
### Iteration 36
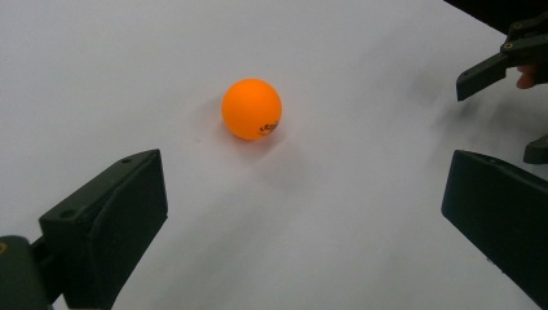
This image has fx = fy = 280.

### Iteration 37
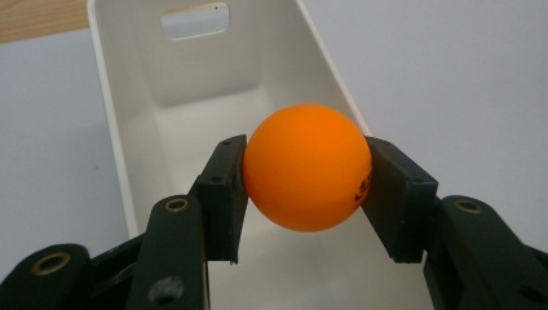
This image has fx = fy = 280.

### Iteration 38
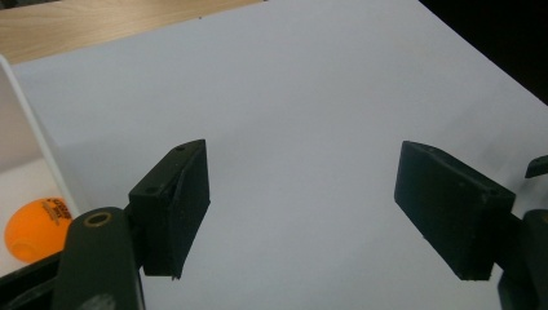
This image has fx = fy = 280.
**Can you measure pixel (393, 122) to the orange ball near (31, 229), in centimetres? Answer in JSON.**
{"result_cm": 35.2}

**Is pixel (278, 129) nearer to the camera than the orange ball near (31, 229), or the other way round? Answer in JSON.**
{"result": "orange ball near (31, 229)"}

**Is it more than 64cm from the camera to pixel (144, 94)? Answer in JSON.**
{"result": false}

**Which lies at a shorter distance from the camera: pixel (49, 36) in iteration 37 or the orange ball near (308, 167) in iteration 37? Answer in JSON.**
{"result": "orange ball near (308, 167) in iteration 37"}

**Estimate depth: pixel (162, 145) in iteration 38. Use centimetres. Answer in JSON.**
{"result_cm": 25.4}

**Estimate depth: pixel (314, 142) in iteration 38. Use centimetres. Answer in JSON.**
{"result_cm": 29.5}

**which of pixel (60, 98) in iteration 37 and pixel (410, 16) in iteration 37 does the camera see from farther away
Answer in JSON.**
{"result": "pixel (410, 16) in iteration 37"}

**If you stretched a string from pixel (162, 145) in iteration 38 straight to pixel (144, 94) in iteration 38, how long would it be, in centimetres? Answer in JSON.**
{"result_cm": 6.1}

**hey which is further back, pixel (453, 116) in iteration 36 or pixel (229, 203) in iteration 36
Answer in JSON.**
{"result": "pixel (453, 116) in iteration 36"}

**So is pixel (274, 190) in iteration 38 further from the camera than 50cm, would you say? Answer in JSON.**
{"result": false}

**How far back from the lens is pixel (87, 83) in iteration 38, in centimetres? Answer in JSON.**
{"result_cm": 26.7}

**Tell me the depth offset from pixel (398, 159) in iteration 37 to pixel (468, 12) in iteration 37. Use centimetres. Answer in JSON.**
{"result_cm": 22.1}

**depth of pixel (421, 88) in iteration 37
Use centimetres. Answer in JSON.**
{"result_cm": 25.7}

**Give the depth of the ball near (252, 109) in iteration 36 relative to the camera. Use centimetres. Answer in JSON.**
{"result_cm": 17.3}

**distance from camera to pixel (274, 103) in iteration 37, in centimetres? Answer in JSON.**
{"result_cm": 22.2}

